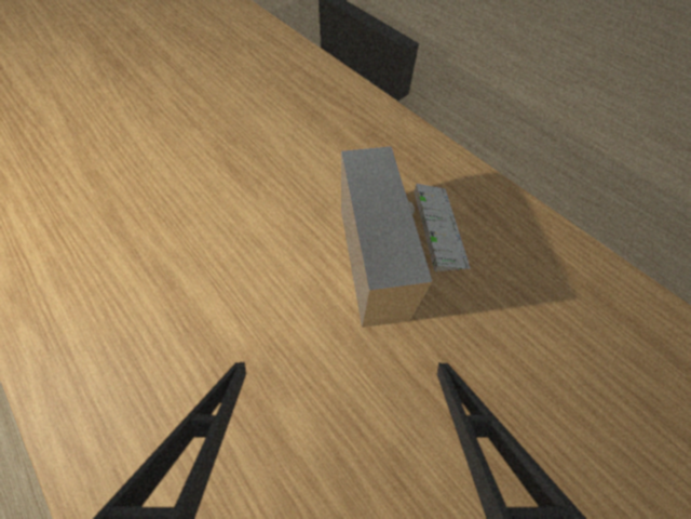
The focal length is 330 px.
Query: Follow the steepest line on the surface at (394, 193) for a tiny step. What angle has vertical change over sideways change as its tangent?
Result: about 0°
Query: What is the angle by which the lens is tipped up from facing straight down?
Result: about 29°
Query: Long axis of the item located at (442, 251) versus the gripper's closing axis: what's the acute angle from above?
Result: about 84°
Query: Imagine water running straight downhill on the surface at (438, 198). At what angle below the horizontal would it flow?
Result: about 20°
